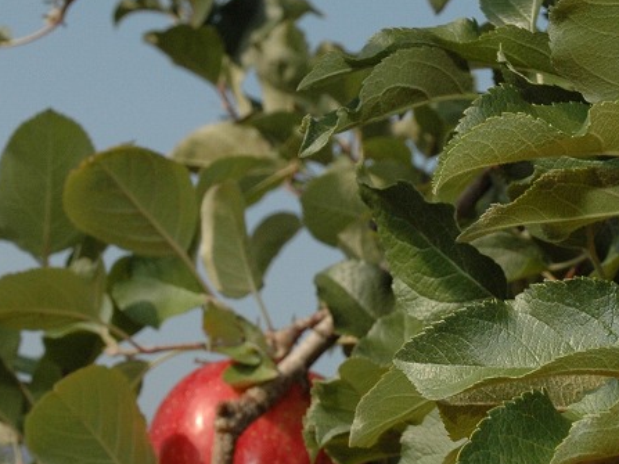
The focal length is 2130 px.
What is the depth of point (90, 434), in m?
0.736
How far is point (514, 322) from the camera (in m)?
0.479
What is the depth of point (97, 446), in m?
0.740
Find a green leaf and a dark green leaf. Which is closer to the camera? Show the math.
Green leaf: at (547, 345), depth ~ 47.8 cm
Dark green leaf: at (39, 183), depth ~ 79.8 cm
Compare the depths: 47.8 < 79.8
Answer: green leaf
